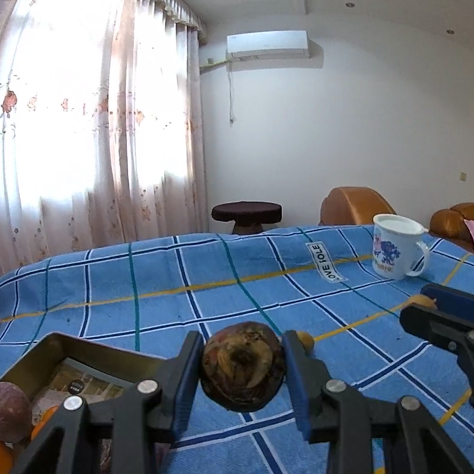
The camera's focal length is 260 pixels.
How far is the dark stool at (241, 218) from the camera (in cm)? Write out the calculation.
True size ≈ 58.0 cm
Edges: (212, 218), (281, 218)
Size in the image = 281 - 212 = 69 px
Depth = focal length · true size / size in the image = 260 · 58.0 / 69 = 218.6 cm
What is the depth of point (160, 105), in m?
1.582
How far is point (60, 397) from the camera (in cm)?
17.5
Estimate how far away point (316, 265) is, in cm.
42.2
